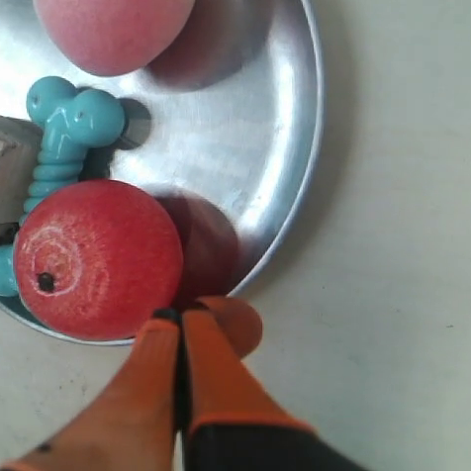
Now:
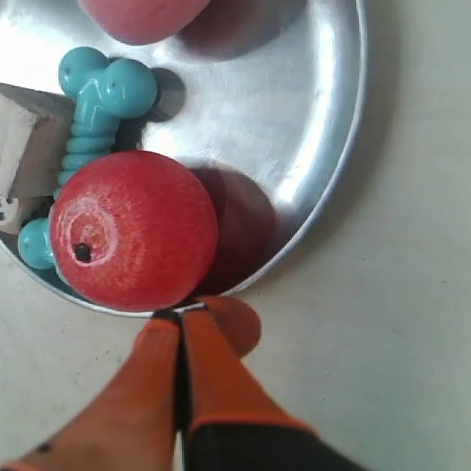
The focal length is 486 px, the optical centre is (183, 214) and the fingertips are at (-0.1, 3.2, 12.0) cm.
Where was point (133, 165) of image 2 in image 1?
[98, 195]
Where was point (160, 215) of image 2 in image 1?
[125, 244]
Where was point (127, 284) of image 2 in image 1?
[90, 314]
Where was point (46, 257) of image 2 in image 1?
[9, 285]
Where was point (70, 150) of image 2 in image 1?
[37, 178]
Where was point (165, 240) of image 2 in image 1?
[130, 270]
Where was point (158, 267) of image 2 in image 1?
[122, 297]
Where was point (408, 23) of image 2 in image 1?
[361, 63]
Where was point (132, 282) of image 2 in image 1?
[95, 312]
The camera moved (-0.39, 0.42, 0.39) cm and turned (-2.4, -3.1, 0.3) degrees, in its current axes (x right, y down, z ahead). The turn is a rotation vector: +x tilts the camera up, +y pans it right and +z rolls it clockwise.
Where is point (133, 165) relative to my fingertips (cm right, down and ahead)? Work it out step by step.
In image 1: (98, 195)
Lens distortion: small
Without the rotation = (98, 195) rotated by (2.4, 3.1, -0.3) degrees = (125, 175)
Parallax in y = 175 − 165 = 10 px
Pixels from centre = 175 − 214 = -39 px
Depth = (focal length × move down − pixels from centre × move ahead) / parallax = (486 × 0.42 − (-39) × 0.39) / 10 = (204.12 − (-15.21)) / 10 = 219.33 / 10 = 21.9 cm
Right of the camera = (x − centre x) × depth / focal length = (133 − 183) × 21.9 / 486 = -2.3 cm
Down from the camera = (y − centre y) × depth / focal length = (165 − 214) × 21.9 / 486 = -2.2 cm
From the fingertips = (right, down, depth) − fingertips = (-2.3, -2.2, 21.9) − (-0.1, 3.2, 12.0) = (-2.2, -5.4, 9.9) cm
Between the fingers? no
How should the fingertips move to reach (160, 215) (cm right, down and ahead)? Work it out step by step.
In image 1: (125, 244)
Lens distortion: small
Without the rotation = (125, 244) rotated by (2.4, 3.1, -0.3) degrees = (152, 224)
Parallax in y = 224 − 215 = 9 px, too small to triangulate
Estimated depth ≈ 21.1 cm
Right of the camera = (x − centre x) × depth / focal length = (160 − 183) × 21.1 / 486 = -1.0 cm
Down from the camera = (y − centre y) × depth / focal length = (215 − 214) × 21.1 / 486 = 0.0 cm
From the fingertips = (right, down, depth) − fingertips = (-1.0, 0.0, 21.1) − (-0.1, 3.2, 12.0) = (-0.9, -3.2, 9.1) cm
Between the fingers? no
